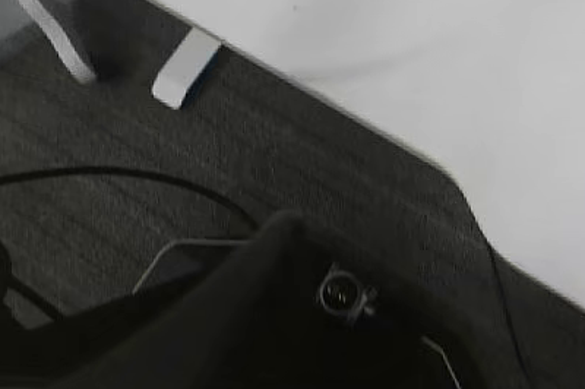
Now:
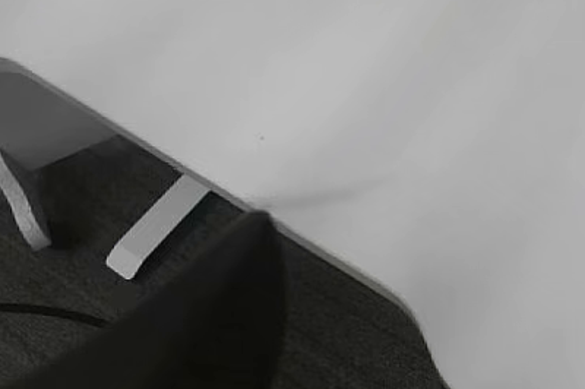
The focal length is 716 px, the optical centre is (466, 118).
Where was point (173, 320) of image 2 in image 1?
on the gripper
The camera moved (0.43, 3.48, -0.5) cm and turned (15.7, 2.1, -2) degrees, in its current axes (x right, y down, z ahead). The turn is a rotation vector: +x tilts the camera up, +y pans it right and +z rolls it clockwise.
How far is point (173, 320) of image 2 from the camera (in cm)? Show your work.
Same point in image 1: it moves with the camera, so can't triangulate
Estimated depth ~ 8.5 cm
